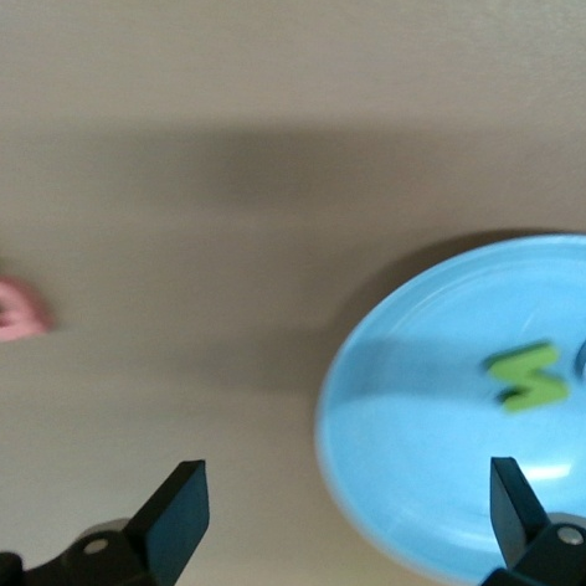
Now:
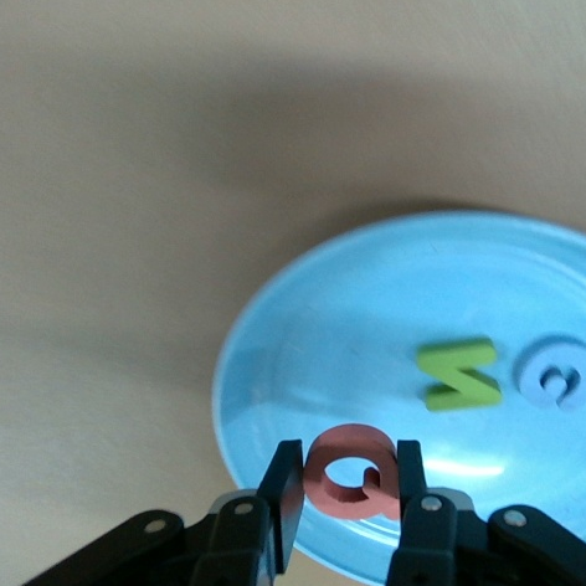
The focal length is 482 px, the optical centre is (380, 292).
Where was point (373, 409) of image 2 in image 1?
[455, 420]
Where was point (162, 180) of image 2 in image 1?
[250, 253]
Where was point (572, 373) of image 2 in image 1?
out of view
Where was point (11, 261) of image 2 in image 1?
[131, 340]
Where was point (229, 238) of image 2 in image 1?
[311, 292]
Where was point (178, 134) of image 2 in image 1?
[260, 214]
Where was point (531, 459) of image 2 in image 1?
out of view
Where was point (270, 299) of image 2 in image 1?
[357, 338]
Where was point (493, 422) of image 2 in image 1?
[565, 416]
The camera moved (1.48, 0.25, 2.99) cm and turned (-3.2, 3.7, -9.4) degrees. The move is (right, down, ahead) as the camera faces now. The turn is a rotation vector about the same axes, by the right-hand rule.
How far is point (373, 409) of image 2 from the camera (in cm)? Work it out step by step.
Same point in image 1: (455, 420)
Lens distortion: small
Corrected for the turn = (455, 420) rotated by (3.2, -3.7, 9.4) degrees = (404, 399)
Disparity in x = 404 - 373 = 31 px
Pixels from centre = 404 - 380 = 24 px
Depth = (focal length * move right - pixels from centre * move ahead) / disparity = (482 * 1.48 - 24 * 2.99) / 31 = (713.36 - 71.76) / 31 = 641.6 / 31 = 20.7 cm
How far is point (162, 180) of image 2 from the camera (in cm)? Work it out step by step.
Same point in image 1: (250, 253)
Lens distortion: small
Corrected for the turn = (250, 253) rotated by (3.2, -3.7, 9.4) degrees = (226, 201)
Disparity in x = 226 - 162 = 64 px
Pixels from centre = 226 - 380 = -154 px
Depth = (focal length * move right - pixels from centre * move ahead) / disparity = (482 * 1.48 - (-154) * 2.99) / 64 = (713.36 - (-460.46)) / 64 = 1173.82 / 64 = 18.3 cm
